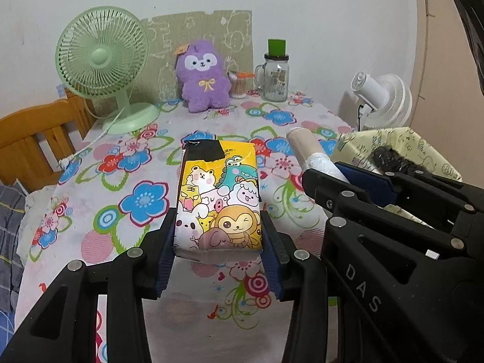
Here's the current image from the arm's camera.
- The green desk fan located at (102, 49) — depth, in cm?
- 33.5 centimetres
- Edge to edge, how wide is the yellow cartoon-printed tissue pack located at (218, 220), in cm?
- 4.4 centimetres
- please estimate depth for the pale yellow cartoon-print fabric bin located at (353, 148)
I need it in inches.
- 8.3 inches
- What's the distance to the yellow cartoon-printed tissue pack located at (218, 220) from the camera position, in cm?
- 10.4 centimetres
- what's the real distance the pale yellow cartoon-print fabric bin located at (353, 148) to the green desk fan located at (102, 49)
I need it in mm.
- 467 millimetres
